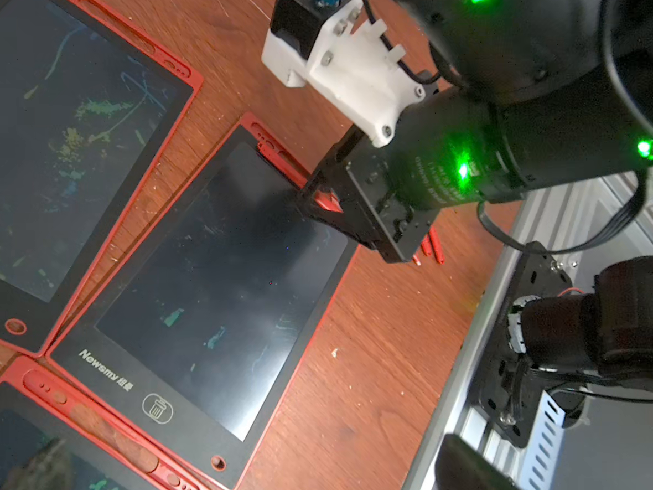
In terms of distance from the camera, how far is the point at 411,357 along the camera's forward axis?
1.114ft

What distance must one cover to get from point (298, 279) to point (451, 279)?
16.8 cm

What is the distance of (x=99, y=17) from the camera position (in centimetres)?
24.4

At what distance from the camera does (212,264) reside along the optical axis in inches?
10.06

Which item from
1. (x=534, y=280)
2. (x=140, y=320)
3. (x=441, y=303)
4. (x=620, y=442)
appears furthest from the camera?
(x=620, y=442)

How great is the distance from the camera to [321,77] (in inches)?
7.84

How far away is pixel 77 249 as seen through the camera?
20.8 centimetres

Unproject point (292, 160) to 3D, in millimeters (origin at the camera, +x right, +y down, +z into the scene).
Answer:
(-31, -67, 311)

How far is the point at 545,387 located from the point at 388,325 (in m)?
0.186

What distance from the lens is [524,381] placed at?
380 millimetres

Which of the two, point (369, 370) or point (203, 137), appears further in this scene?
point (369, 370)

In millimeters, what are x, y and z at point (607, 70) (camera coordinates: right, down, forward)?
(91, -54, 142)

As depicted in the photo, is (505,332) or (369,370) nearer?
(369,370)

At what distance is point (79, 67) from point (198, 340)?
0.642ft

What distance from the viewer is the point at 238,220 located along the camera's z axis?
0.273 m

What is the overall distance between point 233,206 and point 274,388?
12.7 centimetres

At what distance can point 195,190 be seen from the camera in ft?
0.849

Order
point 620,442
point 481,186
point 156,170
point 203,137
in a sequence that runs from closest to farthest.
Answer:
point 481,186
point 156,170
point 203,137
point 620,442

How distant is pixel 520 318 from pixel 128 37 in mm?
414

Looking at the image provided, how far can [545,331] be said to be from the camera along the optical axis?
372mm

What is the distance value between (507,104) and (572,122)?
0.024m

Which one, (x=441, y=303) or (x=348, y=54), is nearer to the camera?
(x=348, y=54)

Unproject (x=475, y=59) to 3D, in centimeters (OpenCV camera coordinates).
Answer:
(5.6, -6.8, 15.7)
